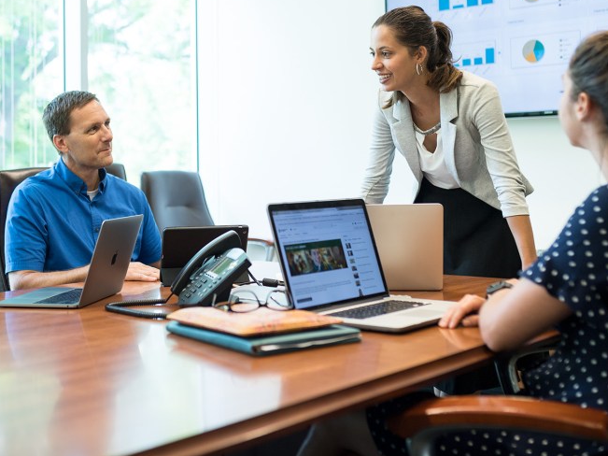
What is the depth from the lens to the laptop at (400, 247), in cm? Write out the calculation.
Opposite edges: (404, 204), (404, 291)
Actual size across the line of sight: about 23.4 cm
Apparent size = 291 - 204 = 87 px
Focal length: about 820 px
Depth = focal length * actual size / apparent size = 820 * 23.4 / 87 = 220.6 cm
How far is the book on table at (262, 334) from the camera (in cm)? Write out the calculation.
Opposite edges: (167, 329), (361, 334)
Actual size across the line of sight: about 35.7 cm
Apparent size = sqrt((361 - 167)^2 + (334 - 329)^2) = 194 px
Depth = focal length * actual size / apparent size = 820 * 35.7 / 194 = 150.9 cm
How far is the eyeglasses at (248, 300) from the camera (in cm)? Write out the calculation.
Opposite edges: (215, 304), (289, 302)
Actual size across the line of sight: about 17.7 cm
Apparent size = sqrt((289 - 215)^2 + (304 - 302)^2) = 74 px
Depth = focal length * actual size / apparent size = 820 * 17.7 / 74 = 196.1 cm
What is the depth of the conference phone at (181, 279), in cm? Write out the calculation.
Opposite edges: (109, 311), (237, 232)
Actual size across the line of sight: about 36.0 cm
Apparent size = sqrt((237 - 109)^2 + (311 - 232)^2) = 150 px
Depth = focal length * actual size / apparent size = 820 * 36.0 / 150 = 196.8 cm
